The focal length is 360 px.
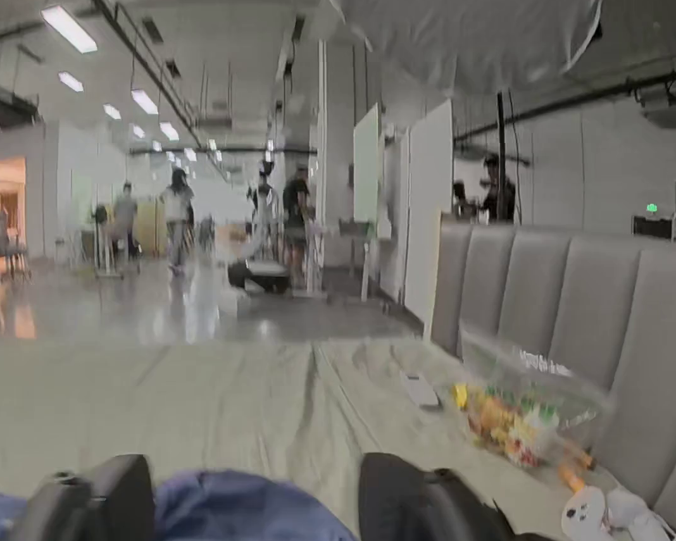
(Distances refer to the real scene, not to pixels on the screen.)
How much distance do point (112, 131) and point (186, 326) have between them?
5979 mm

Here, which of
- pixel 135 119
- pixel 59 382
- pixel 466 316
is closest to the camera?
pixel 59 382

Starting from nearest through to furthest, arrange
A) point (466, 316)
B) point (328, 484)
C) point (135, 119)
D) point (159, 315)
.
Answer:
point (328, 484)
point (466, 316)
point (159, 315)
point (135, 119)

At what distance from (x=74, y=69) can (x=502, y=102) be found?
25.068 ft

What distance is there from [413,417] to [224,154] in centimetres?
701.5

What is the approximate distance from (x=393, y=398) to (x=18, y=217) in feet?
24.947

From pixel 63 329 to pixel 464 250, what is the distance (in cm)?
288.5

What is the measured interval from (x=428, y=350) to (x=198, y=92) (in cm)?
763.7

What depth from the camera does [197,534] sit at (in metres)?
0.276

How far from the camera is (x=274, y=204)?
12.826ft

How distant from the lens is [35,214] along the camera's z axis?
5.032 m

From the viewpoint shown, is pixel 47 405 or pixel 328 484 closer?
pixel 328 484

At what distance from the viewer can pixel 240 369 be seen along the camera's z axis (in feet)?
2.465

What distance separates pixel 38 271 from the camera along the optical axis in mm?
4531

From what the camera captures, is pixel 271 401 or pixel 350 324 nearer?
pixel 271 401

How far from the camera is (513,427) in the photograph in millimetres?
456

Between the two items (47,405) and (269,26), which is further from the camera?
(269,26)

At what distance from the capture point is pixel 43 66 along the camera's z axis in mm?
4657

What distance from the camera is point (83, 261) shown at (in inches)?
207.02

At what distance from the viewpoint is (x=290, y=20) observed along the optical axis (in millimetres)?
5436

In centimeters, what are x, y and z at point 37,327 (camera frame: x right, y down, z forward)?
(-246.3, 43.2, 222.1)

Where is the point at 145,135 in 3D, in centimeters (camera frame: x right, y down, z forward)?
(-380.7, -291.0, 638.1)

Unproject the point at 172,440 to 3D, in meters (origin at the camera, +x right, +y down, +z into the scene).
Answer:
(-0.239, 0.255, 0.453)
